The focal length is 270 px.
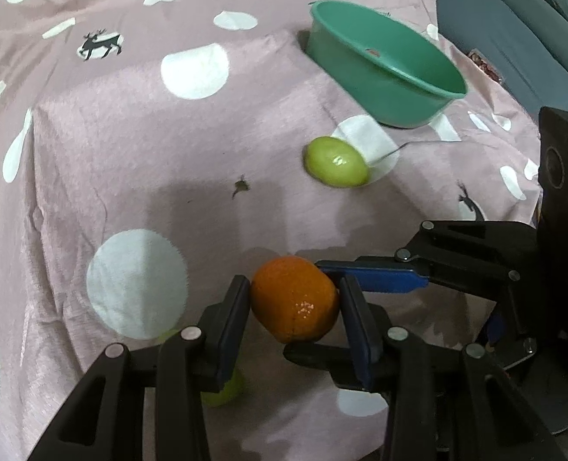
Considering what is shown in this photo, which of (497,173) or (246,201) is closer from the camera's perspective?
(246,201)

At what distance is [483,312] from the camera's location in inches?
7.42

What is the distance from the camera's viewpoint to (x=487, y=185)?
27.4 centimetres

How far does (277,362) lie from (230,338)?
0.065 m

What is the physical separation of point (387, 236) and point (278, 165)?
0.322 ft

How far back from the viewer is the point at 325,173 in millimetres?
187

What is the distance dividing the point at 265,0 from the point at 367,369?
537 mm

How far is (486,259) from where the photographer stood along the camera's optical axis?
0.370ft

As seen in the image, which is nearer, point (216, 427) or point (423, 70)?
point (216, 427)

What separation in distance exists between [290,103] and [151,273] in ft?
0.578

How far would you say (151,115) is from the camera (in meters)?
0.190

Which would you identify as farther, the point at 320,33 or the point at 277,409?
the point at 320,33

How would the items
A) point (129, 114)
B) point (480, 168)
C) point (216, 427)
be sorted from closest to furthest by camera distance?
1. point (216, 427)
2. point (129, 114)
3. point (480, 168)

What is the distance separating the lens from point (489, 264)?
104 millimetres

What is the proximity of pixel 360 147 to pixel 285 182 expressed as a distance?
0.072 m

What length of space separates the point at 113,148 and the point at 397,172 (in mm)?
223

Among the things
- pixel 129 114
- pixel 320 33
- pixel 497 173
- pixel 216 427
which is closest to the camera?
pixel 216 427

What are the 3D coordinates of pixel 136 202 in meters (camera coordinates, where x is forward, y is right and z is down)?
(0.164, -0.103, -0.018)

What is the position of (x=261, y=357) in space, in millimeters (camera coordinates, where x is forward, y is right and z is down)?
(136, -13, 71)

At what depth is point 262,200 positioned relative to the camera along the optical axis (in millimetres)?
187

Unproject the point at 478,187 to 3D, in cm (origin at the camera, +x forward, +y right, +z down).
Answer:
(26.2, 23.9, -5.1)

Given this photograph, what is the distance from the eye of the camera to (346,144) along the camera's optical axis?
0.188m

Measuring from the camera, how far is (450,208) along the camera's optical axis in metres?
0.185
